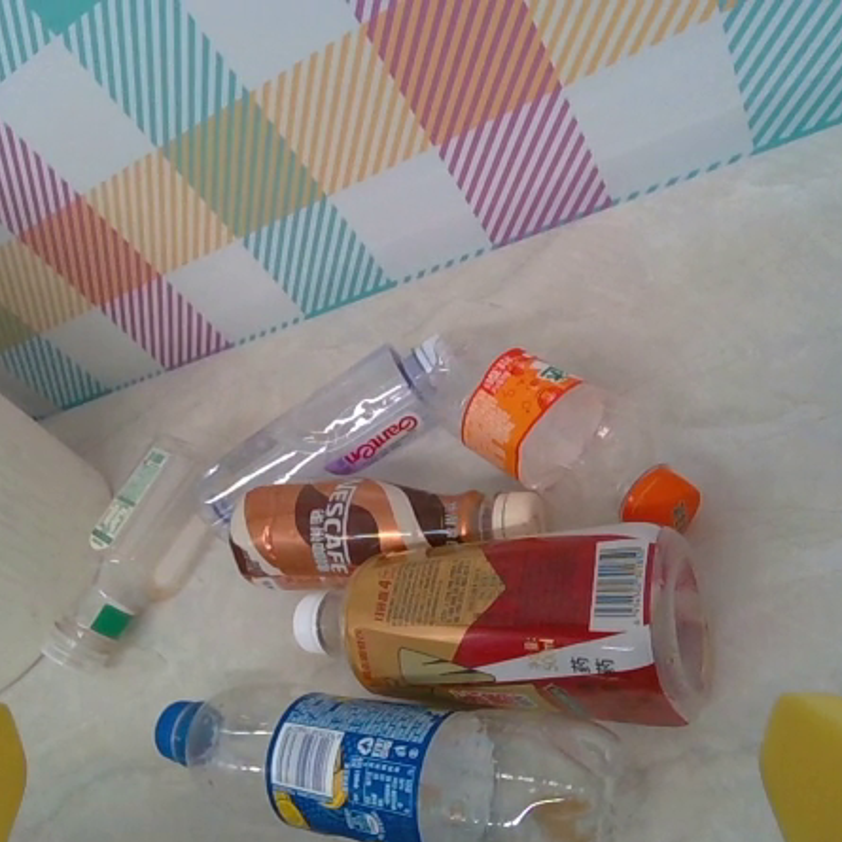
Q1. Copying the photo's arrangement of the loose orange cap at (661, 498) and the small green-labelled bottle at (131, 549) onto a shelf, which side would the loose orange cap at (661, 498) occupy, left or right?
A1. right

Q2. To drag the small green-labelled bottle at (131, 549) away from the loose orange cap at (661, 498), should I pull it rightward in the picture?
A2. no

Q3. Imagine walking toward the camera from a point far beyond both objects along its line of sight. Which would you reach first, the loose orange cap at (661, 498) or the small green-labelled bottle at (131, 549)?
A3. the small green-labelled bottle

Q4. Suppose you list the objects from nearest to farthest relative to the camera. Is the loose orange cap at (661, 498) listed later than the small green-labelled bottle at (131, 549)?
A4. no

